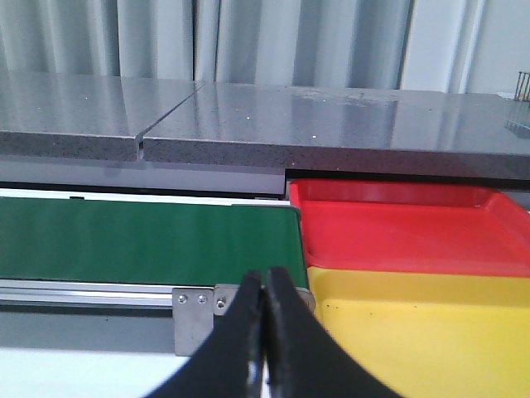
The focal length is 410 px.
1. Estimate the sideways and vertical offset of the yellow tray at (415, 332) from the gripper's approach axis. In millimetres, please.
Shift 136 millimetres to the right and 186 millimetres down.
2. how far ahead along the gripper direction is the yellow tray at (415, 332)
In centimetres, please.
21.2 centimetres from the fingertips.
